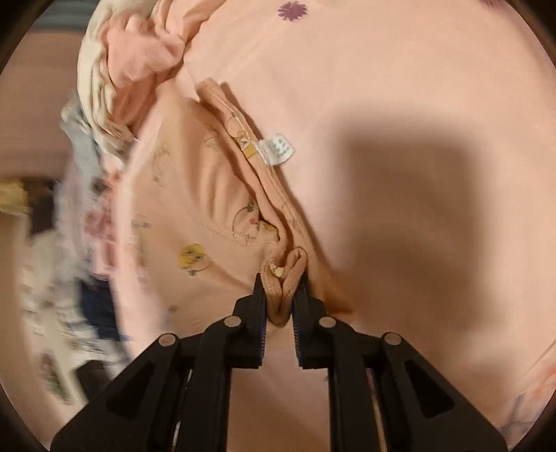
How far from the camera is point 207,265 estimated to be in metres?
0.17

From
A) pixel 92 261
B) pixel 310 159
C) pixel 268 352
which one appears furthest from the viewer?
pixel 92 261

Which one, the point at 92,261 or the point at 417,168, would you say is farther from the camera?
the point at 92,261

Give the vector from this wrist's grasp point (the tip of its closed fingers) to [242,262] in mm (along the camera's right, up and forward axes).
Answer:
(-24, 12, 20)

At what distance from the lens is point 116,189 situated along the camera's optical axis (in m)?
0.38

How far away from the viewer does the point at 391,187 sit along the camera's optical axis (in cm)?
10.4

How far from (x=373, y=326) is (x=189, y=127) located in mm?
196

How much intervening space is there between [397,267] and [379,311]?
0.03 m

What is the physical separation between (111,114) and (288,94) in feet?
0.94

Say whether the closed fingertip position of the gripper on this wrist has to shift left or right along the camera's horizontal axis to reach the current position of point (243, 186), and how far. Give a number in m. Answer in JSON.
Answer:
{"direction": "left", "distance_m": 0.023}

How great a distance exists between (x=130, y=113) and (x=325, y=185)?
0.35m

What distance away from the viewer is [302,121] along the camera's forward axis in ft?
0.42

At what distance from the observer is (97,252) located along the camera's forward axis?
0.42 m

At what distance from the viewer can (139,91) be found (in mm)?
234

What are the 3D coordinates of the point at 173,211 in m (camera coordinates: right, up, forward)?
(-0.103, 0.017, 0.201)

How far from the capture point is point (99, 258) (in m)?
0.42

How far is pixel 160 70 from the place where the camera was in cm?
19.7

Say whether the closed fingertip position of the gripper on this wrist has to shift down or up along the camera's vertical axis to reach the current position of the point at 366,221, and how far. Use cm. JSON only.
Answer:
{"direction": "up", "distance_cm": 4.0}

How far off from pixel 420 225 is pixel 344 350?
79 millimetres

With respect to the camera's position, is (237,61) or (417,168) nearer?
(417,168)

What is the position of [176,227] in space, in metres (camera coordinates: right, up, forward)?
(-0.100, 0.001, 0.201)

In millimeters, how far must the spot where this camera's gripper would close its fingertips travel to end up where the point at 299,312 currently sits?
42

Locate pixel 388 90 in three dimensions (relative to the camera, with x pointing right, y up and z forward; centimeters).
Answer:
(7.0, 8.5, 9.8)

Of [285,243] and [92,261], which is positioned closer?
[285,243]

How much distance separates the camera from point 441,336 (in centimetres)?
8.7

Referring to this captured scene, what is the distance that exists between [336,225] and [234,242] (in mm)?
70

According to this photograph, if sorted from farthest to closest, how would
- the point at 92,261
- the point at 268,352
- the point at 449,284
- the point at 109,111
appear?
the point at 92,261 > the point at 109,111 > the point at 268,352 > the point at 449,284
